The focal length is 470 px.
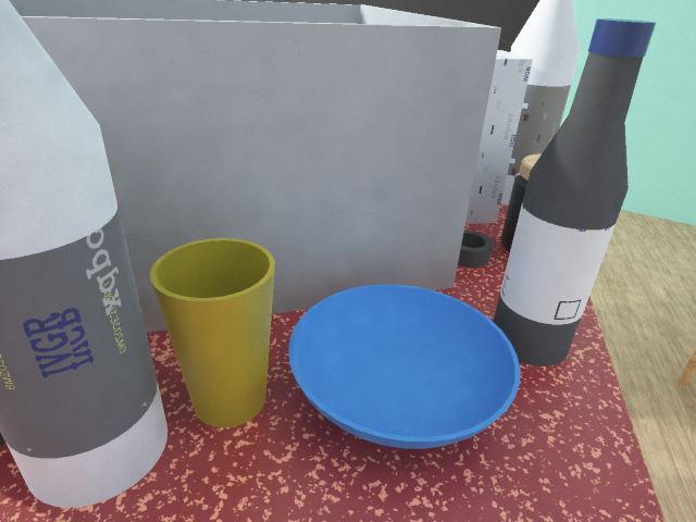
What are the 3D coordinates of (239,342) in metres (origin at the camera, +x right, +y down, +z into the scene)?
(-0.059, 0.044, 0.257)

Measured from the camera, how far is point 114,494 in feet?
0.830

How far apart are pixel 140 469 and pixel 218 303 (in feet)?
0.355

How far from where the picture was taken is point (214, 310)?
238 mm

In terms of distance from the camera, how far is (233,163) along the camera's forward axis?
32.4cm

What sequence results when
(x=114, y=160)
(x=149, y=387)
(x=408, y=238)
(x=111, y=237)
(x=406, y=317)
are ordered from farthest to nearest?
(x=408, y=238) > (x=406, y=317) > (x=114, y=160) > (x=149, y=387) > (x=111, y=237)

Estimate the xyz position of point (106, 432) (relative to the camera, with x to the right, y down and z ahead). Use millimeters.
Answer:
(-119, 84, 233)

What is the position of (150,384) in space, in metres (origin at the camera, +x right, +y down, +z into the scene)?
(-0.107, 0.067, 0.256)

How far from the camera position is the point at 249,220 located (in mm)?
348

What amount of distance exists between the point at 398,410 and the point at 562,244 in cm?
15.1

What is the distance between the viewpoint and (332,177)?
0.351 meters

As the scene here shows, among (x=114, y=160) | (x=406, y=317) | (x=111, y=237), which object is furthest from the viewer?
(x=406, y=317)

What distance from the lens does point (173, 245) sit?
1.117 feet

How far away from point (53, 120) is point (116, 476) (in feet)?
0.600

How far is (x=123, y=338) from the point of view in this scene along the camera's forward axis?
22.4cm

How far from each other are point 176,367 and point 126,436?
0.097 meters

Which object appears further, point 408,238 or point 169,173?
point 408,238

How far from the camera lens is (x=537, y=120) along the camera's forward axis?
0.560 metres

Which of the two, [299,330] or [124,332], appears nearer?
[124,332]

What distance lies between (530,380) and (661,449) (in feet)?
4.615

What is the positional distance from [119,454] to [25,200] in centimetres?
14.3

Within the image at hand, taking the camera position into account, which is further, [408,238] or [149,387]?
[408,238]

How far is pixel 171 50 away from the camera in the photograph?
0.279 m
